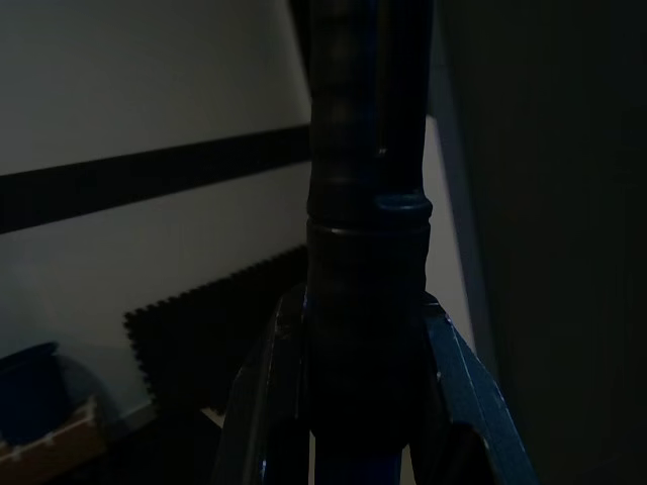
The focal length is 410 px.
Depth estimate for the point at (423, 221), please. Give it in millimeters. A rough figure will do. Don't use digits.

sixty-six millimetres

Depth of the point at (277, 325) from the viewer? Give it in millimeters. A rough figure will do. Don't use digits.

seventy-five millimetres

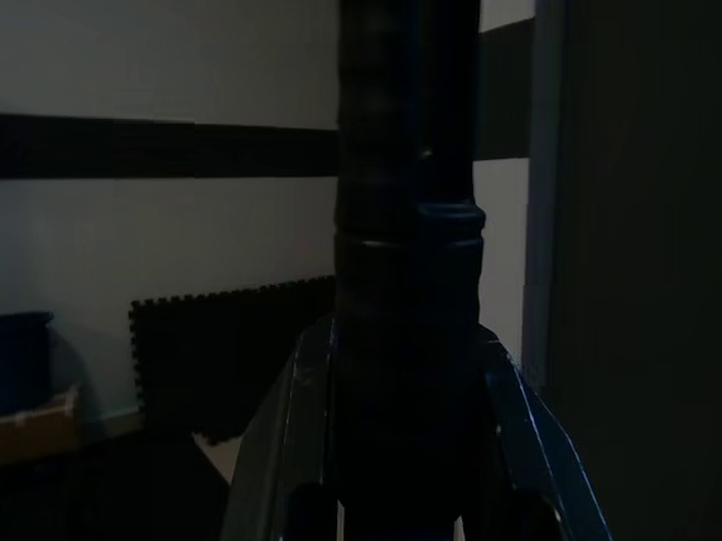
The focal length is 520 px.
Depth estimate for the point at (256, 474), please. Give it in millimeters. A rough figure will do. Don't use digits.

sixty-five millimetres

Depth of the point at (327, 380) from the viewer? Give it in millimeters. A rough figure will do. Don't use digits.

seventy-five millimetres

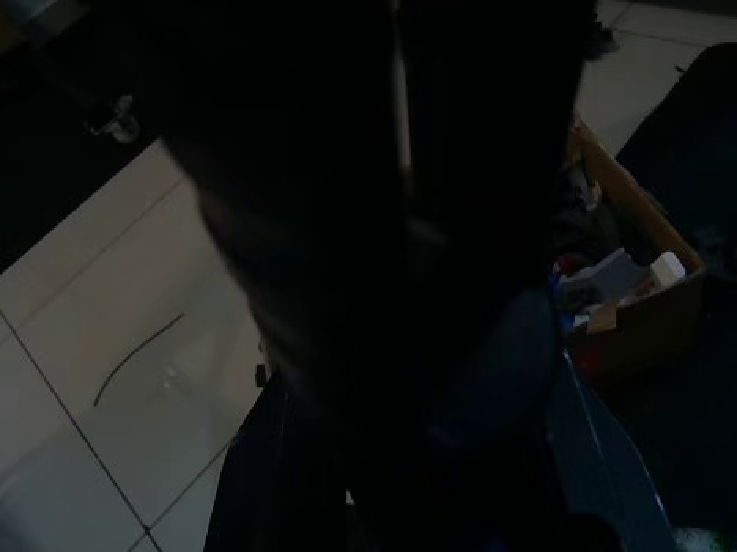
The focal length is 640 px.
Depth estimate for the point at (726, 537), please. Give it in millimeters. A rough figure will do. Don't use digits.

four hundred ninety-six millimetres

Depth of the point at (233, 524) from the viewer? Give it in millimeters. A rough figure will do. Don't use digits.

sixty-nine millimetres

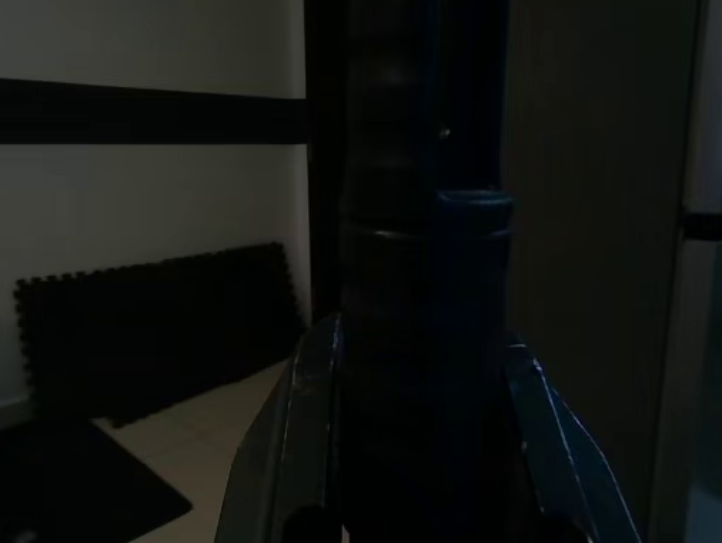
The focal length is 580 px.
Depth estimate for the point at (554, 395), please. Give it in millimeters. A rough figure will do. Don't use digits.

seventy-five millimetres

Depth of the point at (365, 146) from the viewer? Give it in millimeters. A rough figure will do. Don't use digits.

sixty-six millimetres

